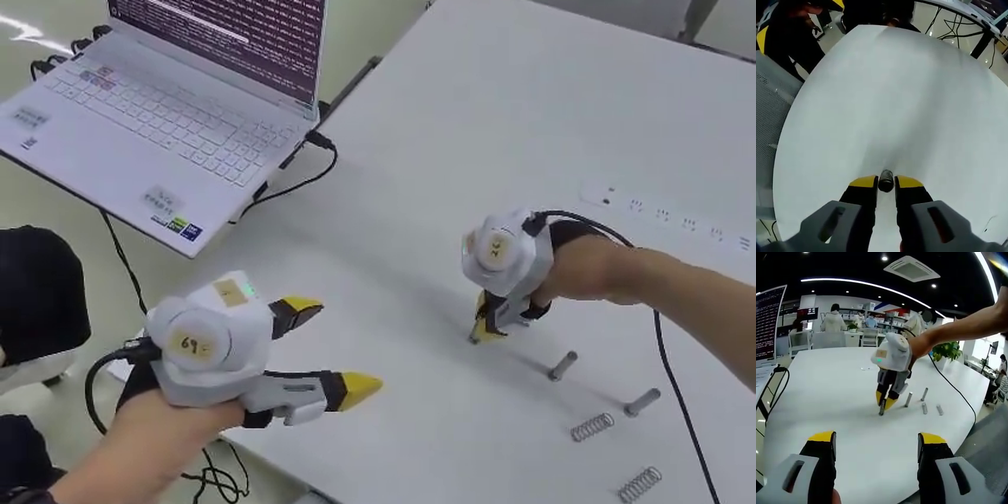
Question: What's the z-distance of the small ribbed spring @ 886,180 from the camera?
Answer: Its depth is about 99 millimetres.

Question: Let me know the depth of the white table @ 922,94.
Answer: 177 millimetres.

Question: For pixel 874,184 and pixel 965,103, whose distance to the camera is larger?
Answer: It's pixel 965,103.

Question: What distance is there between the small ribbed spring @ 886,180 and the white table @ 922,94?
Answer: roughly 147 millimetres

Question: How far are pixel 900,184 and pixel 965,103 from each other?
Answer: Best guess: 198 millimetres.

